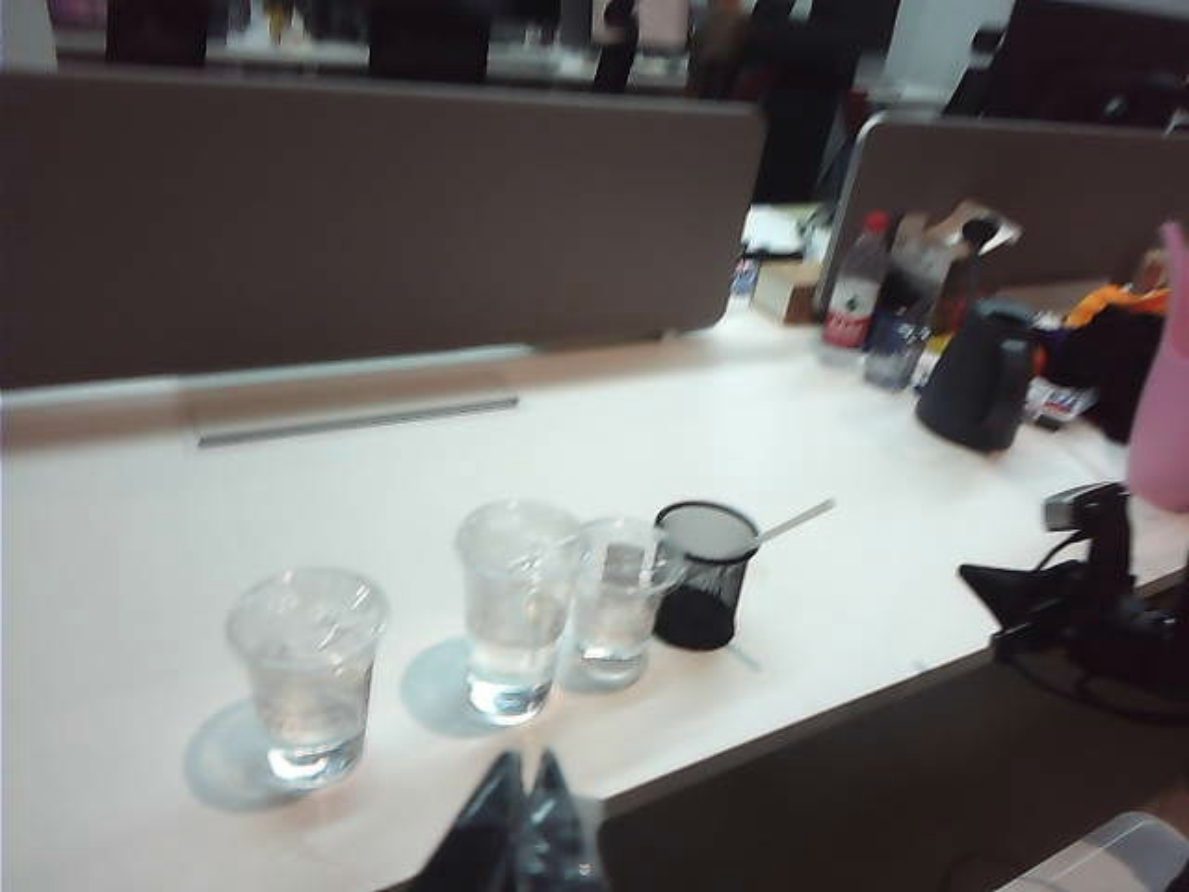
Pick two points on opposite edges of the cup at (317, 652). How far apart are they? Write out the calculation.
Actual size ≈ 14.0 cm
Endpoints: (291, 571), (353, 764)
Size in pixels = √((353 - 291)² + (764 - 571)²) = 203 px
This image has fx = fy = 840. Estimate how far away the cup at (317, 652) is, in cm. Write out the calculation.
Distance = focal length × actual size / size in pixels = 840 × 14.0 / 203 = 57.9 cm
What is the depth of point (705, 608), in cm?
72.0
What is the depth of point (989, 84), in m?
1.92
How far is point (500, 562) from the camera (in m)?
0.58
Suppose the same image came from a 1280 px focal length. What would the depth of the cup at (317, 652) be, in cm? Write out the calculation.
Distance = focal length × actual size / size in pixels = 1280 × 14.0 / 203 = 88.3 cm
